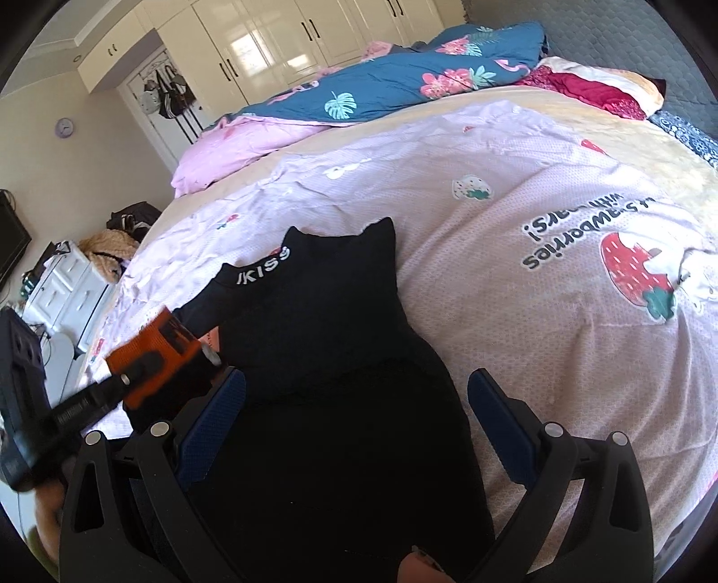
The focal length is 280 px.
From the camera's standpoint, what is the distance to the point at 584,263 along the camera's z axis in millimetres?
202

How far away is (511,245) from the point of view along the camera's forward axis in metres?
0.250

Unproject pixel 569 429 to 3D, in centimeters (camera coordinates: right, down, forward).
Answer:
(13.4, 8.5, 11.8)

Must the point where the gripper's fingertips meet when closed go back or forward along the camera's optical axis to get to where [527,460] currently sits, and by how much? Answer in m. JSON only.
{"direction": "back", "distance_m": 0.072}

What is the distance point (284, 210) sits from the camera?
0.483 metres

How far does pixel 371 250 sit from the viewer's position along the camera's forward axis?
0.964 ft

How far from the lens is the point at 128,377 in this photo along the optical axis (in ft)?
0.452

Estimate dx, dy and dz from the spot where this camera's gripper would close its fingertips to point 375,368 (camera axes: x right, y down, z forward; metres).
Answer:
(0.014, 0.022, 0.083)

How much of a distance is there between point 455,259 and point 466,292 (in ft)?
0.140

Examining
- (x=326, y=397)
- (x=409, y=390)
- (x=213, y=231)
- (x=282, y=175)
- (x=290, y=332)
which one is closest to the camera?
(x=409, y=390)

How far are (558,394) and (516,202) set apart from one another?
0.737ft

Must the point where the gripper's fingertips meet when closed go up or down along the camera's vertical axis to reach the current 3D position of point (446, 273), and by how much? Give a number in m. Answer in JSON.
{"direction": "up", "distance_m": 0.057}

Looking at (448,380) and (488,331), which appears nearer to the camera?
(448,380)

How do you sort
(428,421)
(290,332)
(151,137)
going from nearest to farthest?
1. (428,421)
2. (290,332)
3. (151,137)

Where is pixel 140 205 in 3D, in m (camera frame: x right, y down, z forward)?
(-1.851, -0.770, 1.727)

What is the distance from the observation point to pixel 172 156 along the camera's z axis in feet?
8.228

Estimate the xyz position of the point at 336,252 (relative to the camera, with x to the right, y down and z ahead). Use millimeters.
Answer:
(-24, -51, 327)

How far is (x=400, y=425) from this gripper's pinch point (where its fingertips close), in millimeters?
75

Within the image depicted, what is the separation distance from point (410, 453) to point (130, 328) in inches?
23.70

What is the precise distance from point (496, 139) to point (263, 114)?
3.053ft

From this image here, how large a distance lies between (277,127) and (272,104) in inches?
5.08

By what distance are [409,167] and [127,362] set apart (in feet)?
1.490

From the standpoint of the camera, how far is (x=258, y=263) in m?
0.386

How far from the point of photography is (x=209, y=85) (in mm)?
1680

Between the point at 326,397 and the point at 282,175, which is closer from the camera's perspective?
the point at 326,397

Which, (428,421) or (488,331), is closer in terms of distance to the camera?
(428,421)

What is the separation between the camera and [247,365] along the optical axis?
265mm
